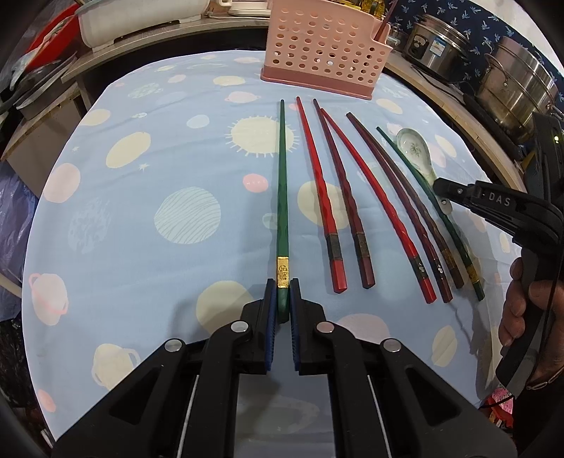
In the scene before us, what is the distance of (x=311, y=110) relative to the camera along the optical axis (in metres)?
0.238

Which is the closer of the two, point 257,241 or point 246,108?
point 257,241

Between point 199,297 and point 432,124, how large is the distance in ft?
1.511

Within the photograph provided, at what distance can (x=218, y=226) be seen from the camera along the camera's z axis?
143 millimetres

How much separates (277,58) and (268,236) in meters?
0.269

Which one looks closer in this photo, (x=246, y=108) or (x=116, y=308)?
(x=116, y=308)

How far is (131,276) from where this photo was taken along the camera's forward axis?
11.5 centimetres

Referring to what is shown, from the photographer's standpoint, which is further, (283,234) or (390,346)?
(283,234)

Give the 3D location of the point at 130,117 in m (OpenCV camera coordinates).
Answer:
(-0.188, -0.137, 0.192)

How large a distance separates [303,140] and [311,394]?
21.1 cm

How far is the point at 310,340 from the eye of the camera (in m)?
0.070

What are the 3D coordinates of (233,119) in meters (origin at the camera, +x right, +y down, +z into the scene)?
(-0.052, -0.115, 0.204)

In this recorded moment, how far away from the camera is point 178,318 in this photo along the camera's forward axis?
0.359 feet

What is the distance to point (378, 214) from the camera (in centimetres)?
17.0

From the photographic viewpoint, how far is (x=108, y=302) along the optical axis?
0.336 ft

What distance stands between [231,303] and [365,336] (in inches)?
3.41

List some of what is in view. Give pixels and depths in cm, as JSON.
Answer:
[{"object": "green chopstick", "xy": [282, 183], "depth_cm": 16.7}]

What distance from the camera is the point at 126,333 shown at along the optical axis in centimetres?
9.6
